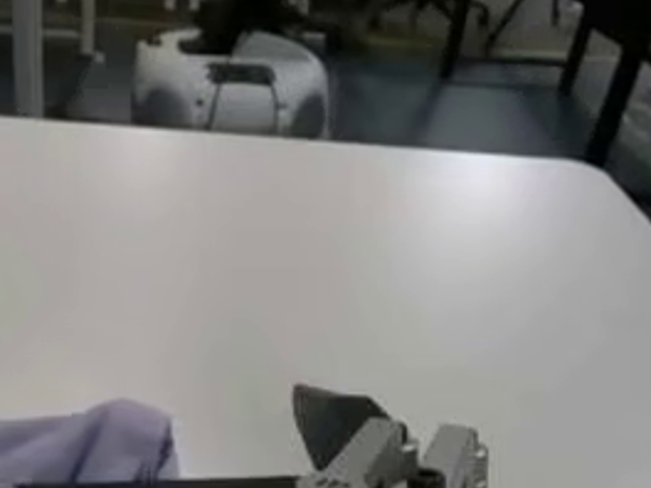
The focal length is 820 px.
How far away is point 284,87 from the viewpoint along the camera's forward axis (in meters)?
2.29

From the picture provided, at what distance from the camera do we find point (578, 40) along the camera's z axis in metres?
3.31

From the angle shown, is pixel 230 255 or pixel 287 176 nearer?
pixel 230 255

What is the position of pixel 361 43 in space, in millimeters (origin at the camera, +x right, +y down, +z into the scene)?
(128, -834, 3553)

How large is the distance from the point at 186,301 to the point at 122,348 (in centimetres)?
5.3

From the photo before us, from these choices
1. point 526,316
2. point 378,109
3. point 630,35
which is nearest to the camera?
point 526,316

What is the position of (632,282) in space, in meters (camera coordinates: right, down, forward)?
(0.172, 0.023, 0.513)

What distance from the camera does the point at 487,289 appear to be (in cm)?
48.1

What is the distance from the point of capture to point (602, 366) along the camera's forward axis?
1.426 ft

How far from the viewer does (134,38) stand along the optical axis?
328.7cm

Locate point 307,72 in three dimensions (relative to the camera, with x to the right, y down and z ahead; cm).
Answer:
(-6.4, -48.2, 237.5)

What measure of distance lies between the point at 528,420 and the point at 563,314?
98mm

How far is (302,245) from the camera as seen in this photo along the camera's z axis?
1.617 ft

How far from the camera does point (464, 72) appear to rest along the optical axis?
3394 millimetres

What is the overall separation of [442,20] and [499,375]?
374.2cm

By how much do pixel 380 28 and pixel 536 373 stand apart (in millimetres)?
3483

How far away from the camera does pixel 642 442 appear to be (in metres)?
0.39

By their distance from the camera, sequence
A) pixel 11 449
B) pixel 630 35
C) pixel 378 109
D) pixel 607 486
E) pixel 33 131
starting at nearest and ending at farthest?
pixel 11 449 < pixel 607 486 < pixel 33 131 < pixel 630 35 < pixel 378 109

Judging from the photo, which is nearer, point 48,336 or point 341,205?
point 48,336

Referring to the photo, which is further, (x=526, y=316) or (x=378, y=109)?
(x=378, y=109)

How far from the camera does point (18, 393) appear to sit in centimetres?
34.2

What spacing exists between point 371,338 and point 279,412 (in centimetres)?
7.7

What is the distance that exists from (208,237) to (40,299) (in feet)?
0.37
